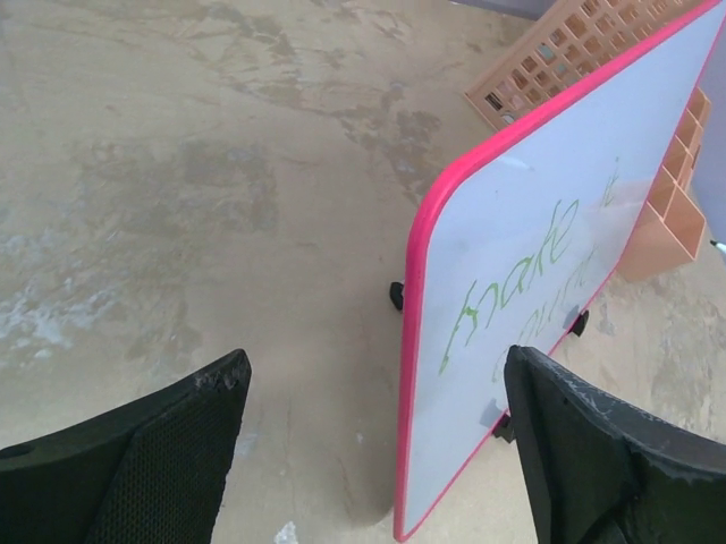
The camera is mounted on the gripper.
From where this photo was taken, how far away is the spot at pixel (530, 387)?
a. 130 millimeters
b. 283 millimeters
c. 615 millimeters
a
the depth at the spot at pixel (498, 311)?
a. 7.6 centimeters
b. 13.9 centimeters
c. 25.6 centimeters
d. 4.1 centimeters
c
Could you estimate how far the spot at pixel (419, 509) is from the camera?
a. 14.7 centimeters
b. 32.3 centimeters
b
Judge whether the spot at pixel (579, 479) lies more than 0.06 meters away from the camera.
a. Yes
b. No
a
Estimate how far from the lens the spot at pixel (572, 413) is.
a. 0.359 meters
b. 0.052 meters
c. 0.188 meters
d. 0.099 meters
d
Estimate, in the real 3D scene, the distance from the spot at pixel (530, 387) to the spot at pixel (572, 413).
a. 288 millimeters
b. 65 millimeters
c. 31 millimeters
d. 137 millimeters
c
